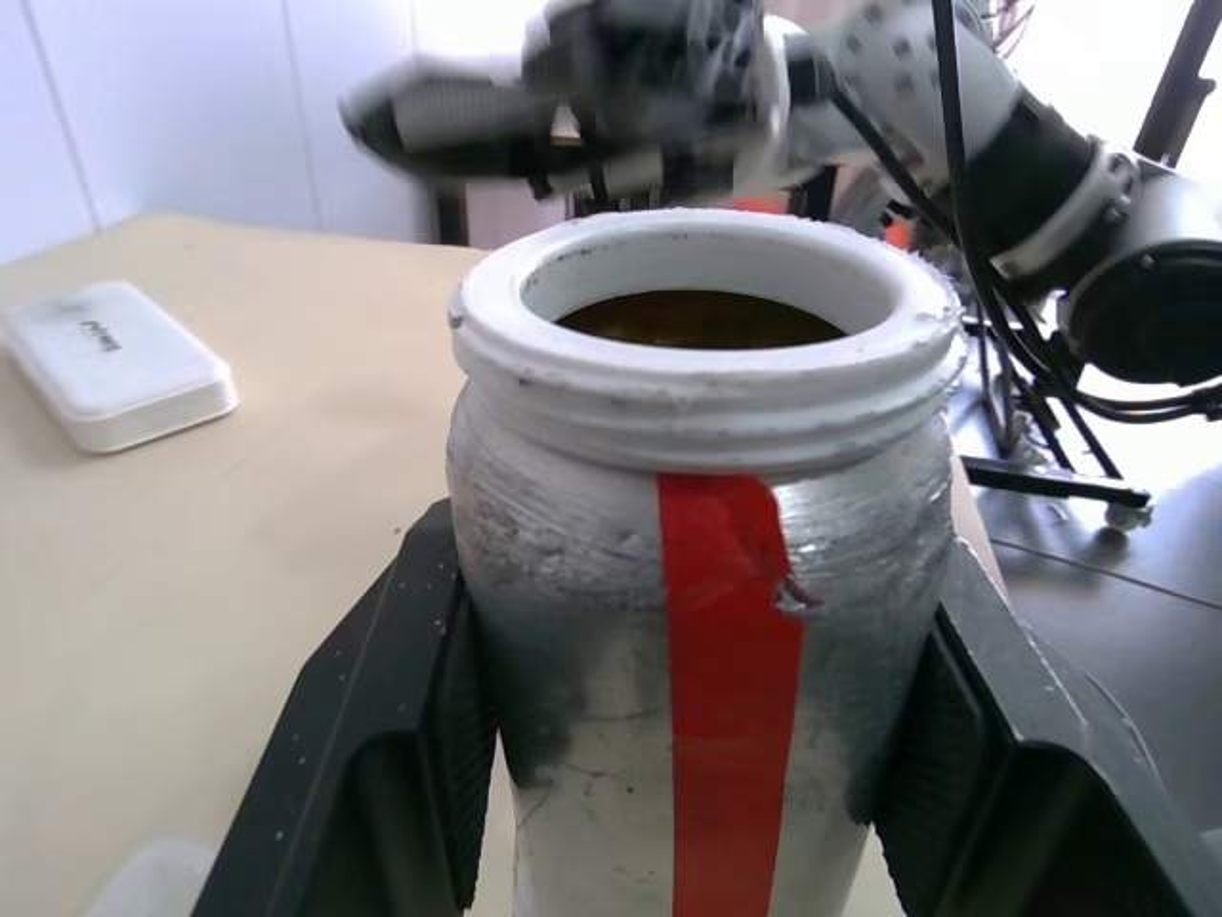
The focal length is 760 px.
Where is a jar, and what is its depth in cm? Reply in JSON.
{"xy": [707, 535], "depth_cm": 5.5}
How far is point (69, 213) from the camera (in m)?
0.671
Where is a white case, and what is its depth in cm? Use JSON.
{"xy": [121, 373], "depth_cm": 40.8}
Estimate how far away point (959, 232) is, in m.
0.275
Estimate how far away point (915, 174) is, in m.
0.273
